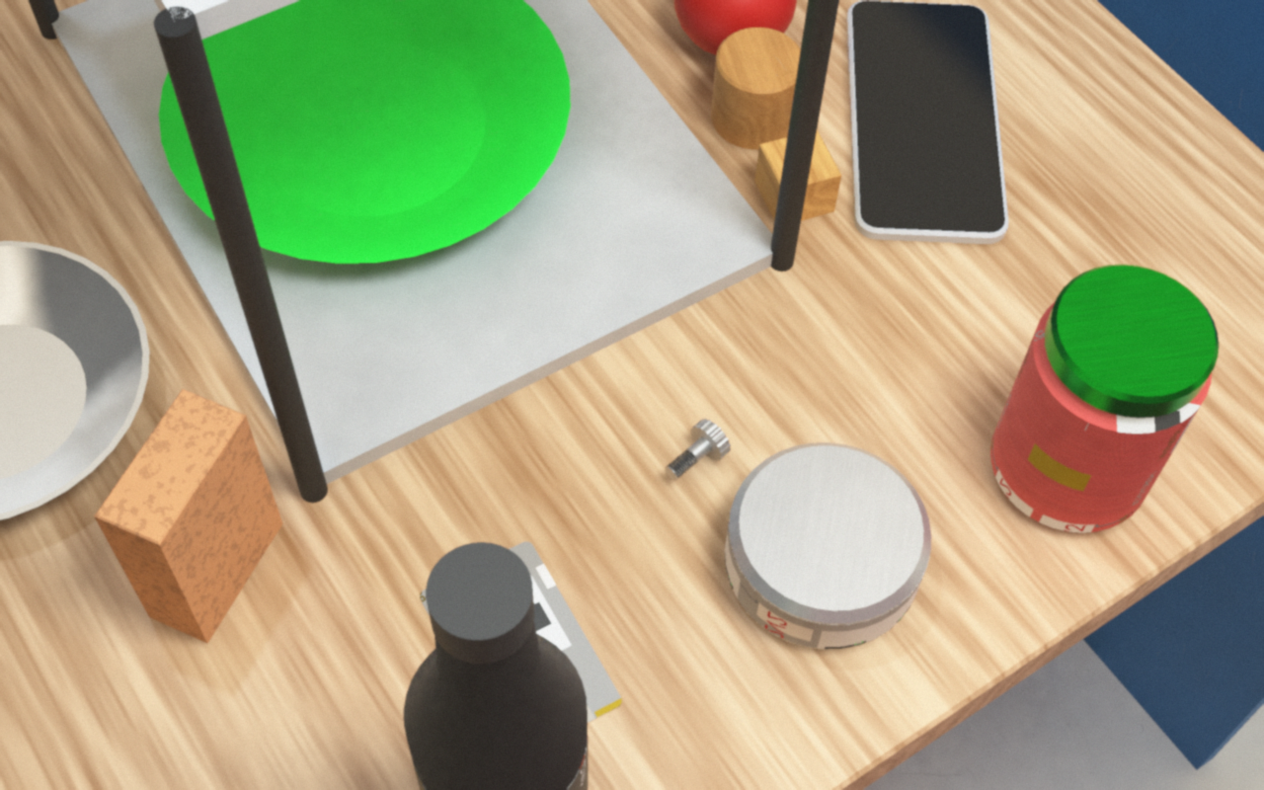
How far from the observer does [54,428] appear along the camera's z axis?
0.758 m

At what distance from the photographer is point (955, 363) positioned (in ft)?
2.593

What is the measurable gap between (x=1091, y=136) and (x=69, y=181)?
0.514m

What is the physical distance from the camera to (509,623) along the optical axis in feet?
1.535

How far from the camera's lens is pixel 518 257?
80.4 cm

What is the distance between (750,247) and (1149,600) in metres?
0.791

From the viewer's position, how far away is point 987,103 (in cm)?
86.3

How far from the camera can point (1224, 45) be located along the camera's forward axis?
1.054 m

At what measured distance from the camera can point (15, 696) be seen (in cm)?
69.6

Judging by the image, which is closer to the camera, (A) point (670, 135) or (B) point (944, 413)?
(B) point (944, 413)

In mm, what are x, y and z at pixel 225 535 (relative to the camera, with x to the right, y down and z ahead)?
(-164, 57, 685)

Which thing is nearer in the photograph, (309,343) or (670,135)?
(309,343)

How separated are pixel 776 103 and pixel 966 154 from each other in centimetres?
10.1

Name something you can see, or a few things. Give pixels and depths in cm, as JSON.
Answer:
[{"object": "jar", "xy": [1103, 397], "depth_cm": 65.5}, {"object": "bolt", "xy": [702, 446], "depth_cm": 74.9}]

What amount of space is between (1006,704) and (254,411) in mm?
980

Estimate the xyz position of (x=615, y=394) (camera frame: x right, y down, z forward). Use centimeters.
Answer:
(-0.7, 0.0, 77.8)

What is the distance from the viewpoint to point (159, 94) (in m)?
0.852

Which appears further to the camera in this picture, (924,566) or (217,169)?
(924,566)
